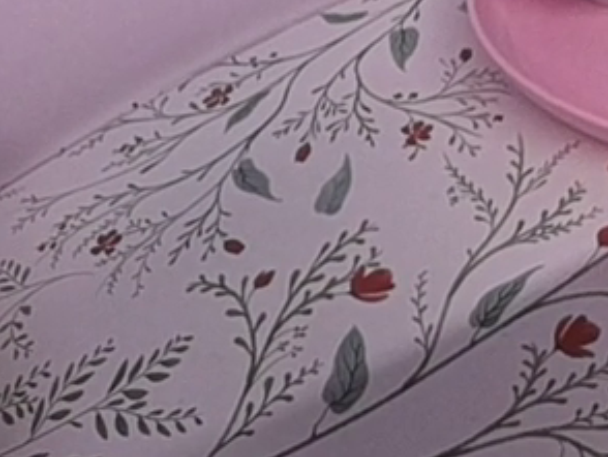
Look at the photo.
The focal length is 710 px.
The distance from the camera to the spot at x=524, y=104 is 27.9 centimetres.
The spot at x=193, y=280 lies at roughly 27.7 centimetres from the camera.
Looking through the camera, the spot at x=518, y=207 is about 24.8 centimetres away.
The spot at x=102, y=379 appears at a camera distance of 26.2 centimetres.
